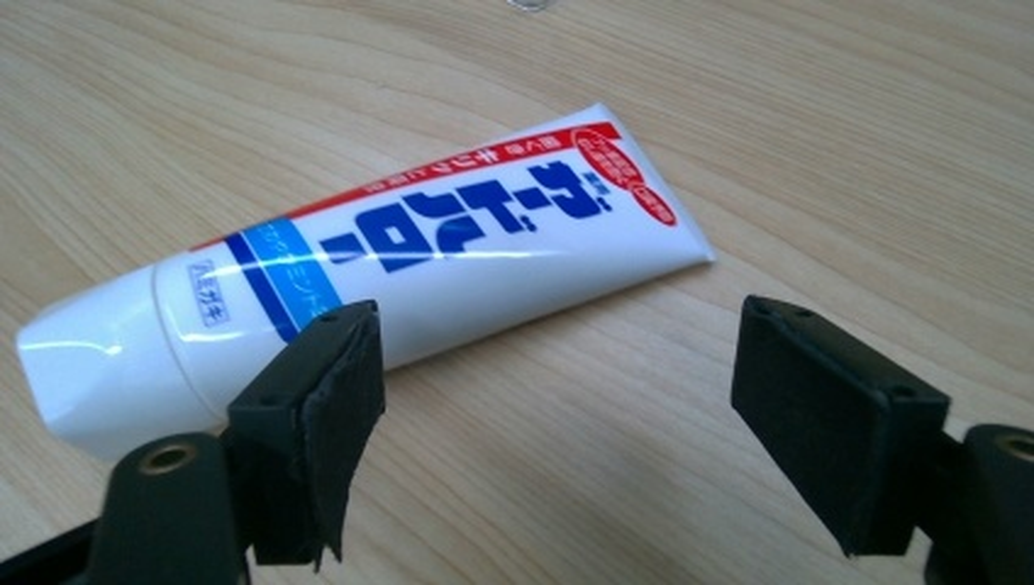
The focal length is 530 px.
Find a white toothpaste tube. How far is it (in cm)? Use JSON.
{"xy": [537, 223], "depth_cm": 13.4}
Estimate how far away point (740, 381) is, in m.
0.10
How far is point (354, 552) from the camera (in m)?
0.12
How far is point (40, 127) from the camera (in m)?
0.18
